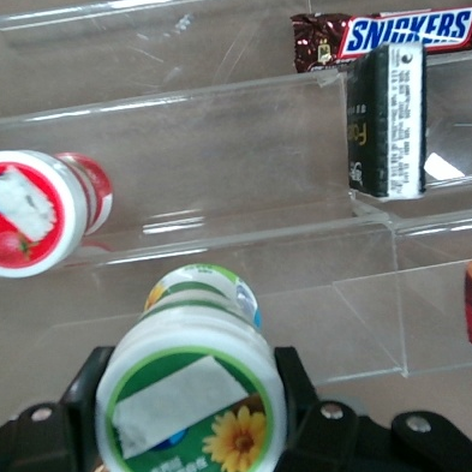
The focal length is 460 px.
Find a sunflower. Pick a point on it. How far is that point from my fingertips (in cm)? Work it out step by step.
Where the fingertips would meet: at (197, 364), depth ~ 15.5 cm
Sunflower: at (236, 443), depth ~ 12.5 cm
Ahead = object depth - fingertip depth = 12.5 - 15.5 = -3.0 cm
Right of the fingertips ~ 1.2 cm
Down from the fingertips ~ 1.2 cm
Total distance = sqrt(ahead**2 + right**2 + down**2) = sqrt((-3.0)**2 + 1.2**2 + 1.2**2) = 3.4 cm
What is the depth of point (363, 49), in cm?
31.0
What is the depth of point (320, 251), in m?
0.225
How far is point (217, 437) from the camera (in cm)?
12.5
